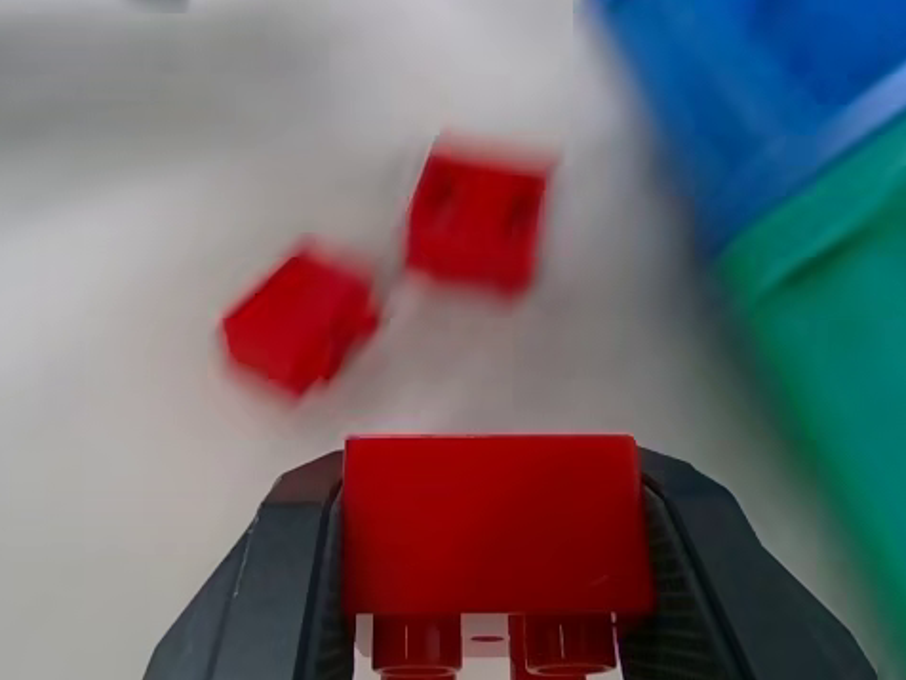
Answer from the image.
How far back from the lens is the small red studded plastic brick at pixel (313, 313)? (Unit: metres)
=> 0.167 metres.
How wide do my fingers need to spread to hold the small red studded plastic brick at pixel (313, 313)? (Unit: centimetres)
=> 3.4 centimetres.
